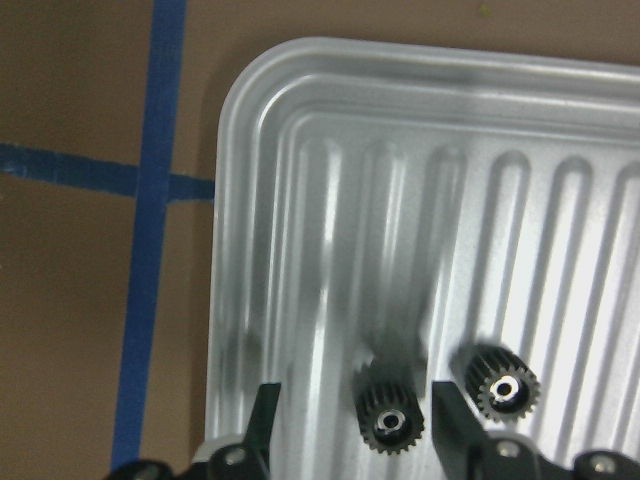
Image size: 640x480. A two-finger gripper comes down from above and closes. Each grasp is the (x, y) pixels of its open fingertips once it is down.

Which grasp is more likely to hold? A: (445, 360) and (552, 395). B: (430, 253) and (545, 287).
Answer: A

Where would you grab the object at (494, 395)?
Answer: [[463, 343], [528, 416]]

